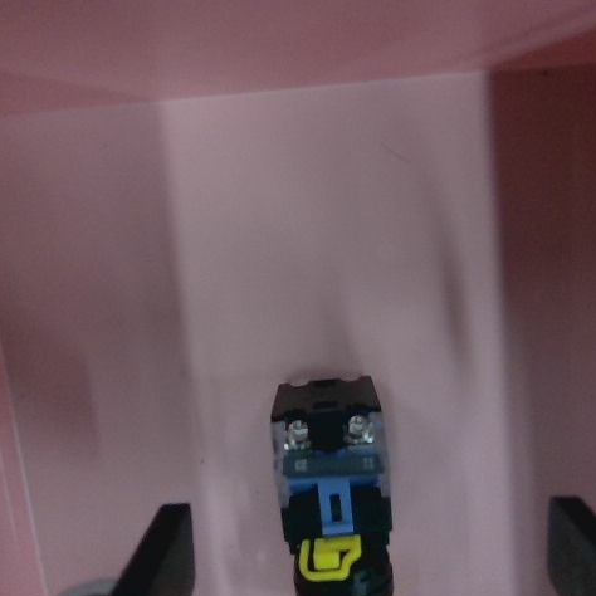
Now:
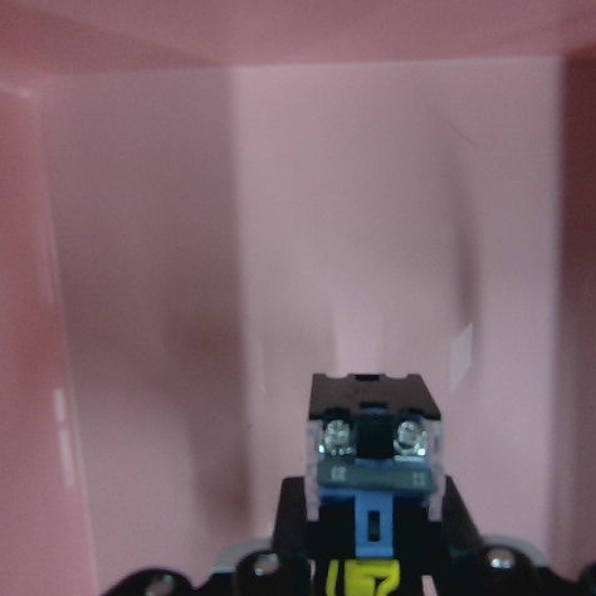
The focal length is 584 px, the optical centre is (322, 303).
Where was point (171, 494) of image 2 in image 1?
[92, 562]
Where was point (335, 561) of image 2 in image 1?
moved
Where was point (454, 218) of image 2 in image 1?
[381, 227]
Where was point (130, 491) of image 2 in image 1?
[44, 561]
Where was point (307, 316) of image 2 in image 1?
[226, 349]
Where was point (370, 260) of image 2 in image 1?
[291, 282]
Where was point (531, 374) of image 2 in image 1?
[482, 394]
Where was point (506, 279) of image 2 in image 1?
[445, 291]
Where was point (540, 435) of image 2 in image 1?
[499, 462]
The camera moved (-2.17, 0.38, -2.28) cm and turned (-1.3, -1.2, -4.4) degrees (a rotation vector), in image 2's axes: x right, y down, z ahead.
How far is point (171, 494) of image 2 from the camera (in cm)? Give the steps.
Match in image 1: (92, 562)
Lens distortion: small
With the camera's turn undone = (92, 562) rotated by (1.3, 1.2, 4.4) degrees = (90, 527)
Shift in x = 90 - 171 = -81 px
Pixels from centre = 90 - 322 = -232 px
Depth = (focal length × move right - pixels from centre × move ahead) / shift = (584 × (-2.17) - (-232) × (-2.28)) / (-81) = (-1267.28 - 528.96) / (-81) = -1796.24 / (-81) = 22.2 cm
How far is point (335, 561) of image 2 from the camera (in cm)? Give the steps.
Match in image 1: it moved, so can't triangulate
Depth ≈ 12.9 cm
